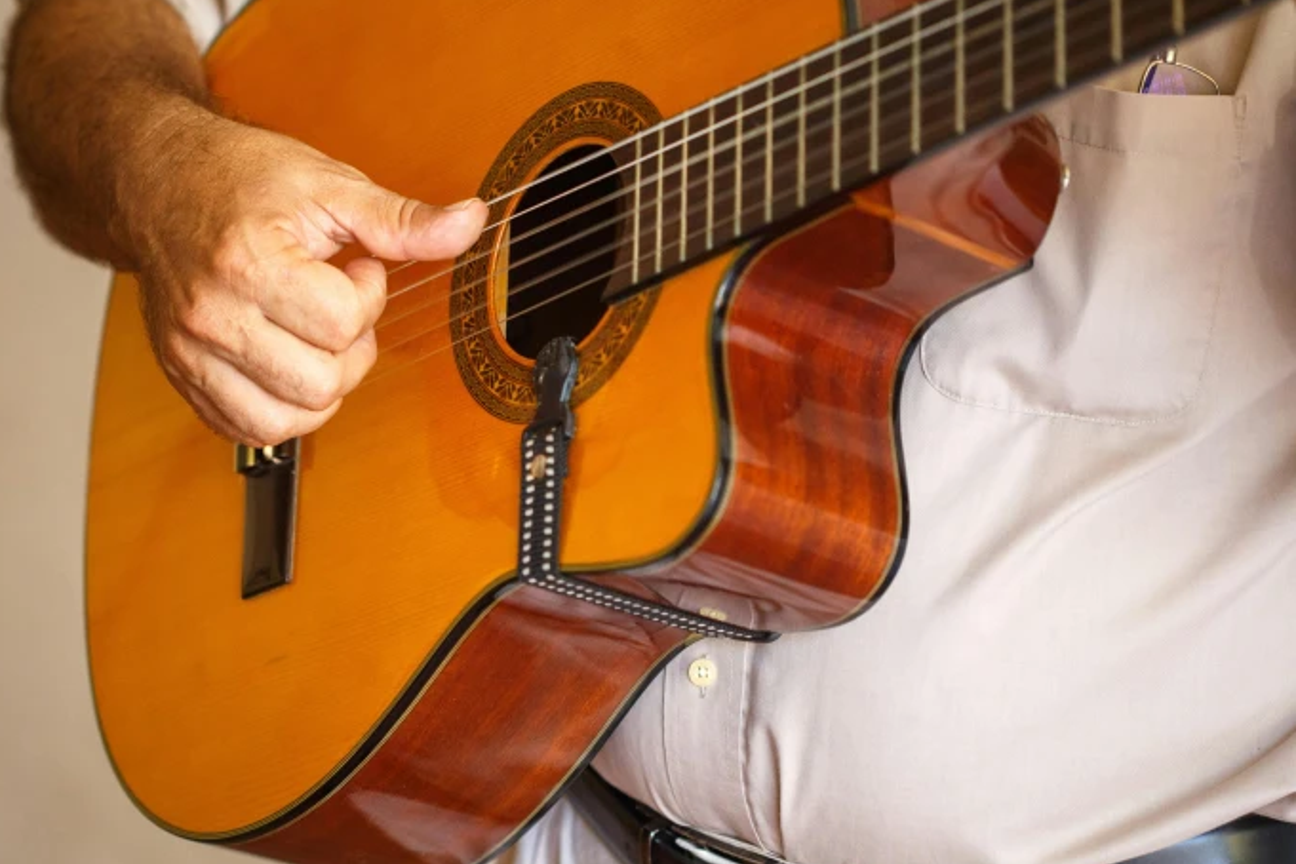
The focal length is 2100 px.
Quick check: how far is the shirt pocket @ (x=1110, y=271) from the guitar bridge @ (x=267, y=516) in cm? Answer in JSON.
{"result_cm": 46}

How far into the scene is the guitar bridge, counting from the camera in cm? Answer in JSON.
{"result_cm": 112}

